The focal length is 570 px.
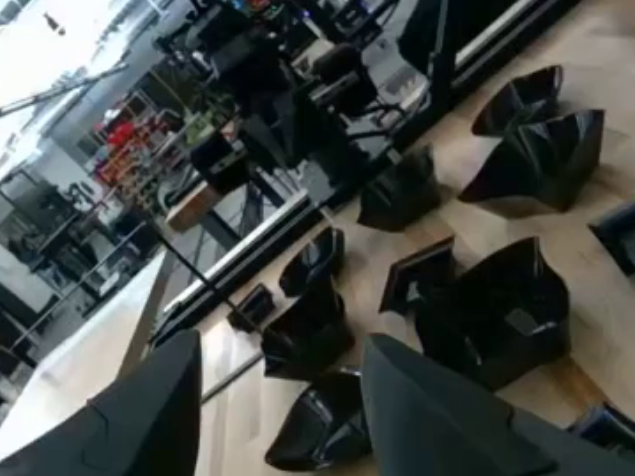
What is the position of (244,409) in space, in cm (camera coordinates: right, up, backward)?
(-6.9, -16.1, -52.7)

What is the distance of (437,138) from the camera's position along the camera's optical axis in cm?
77.1

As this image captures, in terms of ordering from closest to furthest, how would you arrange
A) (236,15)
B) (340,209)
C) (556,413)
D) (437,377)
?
1. (437,377)
2. (556,413)
3. (236,15)
4. (340,209)

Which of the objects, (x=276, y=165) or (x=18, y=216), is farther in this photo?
(x=18, y=216)

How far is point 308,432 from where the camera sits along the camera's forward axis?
40.9 centimetres

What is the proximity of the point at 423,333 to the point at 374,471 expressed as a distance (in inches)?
3.64

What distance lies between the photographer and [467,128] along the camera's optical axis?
2.409 ft

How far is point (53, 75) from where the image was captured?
4.306 m

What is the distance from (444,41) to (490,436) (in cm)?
84.6

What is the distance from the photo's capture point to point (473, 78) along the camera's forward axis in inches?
34.51

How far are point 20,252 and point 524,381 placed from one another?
407.2 centimetres

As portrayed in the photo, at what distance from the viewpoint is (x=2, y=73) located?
4204 mm

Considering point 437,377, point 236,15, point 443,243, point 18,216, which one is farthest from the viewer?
point 18,216

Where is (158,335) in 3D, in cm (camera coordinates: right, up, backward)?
(-24.2, -14.7, -83.9)

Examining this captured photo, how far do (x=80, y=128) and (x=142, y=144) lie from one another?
0.824m

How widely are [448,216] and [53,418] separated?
1.271 ft

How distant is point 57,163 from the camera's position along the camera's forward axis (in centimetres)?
429.5

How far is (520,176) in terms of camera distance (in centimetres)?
50.9

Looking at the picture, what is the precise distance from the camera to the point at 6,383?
3364 mm

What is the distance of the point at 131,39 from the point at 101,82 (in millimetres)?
414

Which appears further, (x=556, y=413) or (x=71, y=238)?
(x=71, y=238)

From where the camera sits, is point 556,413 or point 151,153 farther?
point 151,153

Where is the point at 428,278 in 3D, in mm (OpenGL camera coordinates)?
(84, -32, -460)
